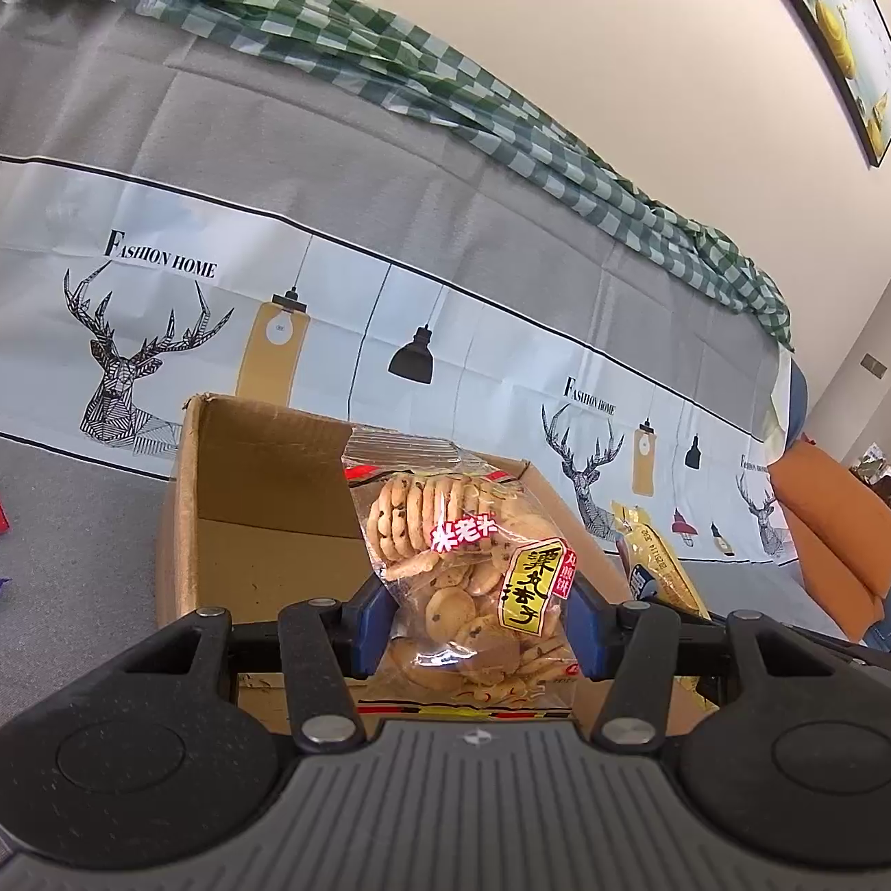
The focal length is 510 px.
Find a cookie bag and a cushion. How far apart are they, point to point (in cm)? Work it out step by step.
Cookie bag: at (474, 561), depth ≈ 12.9 cm
Cushion: at (836, 506), depth ≈ 108.4 cm
Gap in the image plane ≈ 92.2 cm
Depth gap = 108.4 − 12.9 = 95.5 cm
Total distance = √(gap in the image plane² + depth gap²) = √(92.2² + 95.5²) = 132.7 cm
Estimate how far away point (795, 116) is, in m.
0.85
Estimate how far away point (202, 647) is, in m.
0.08
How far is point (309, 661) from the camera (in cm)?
7.7
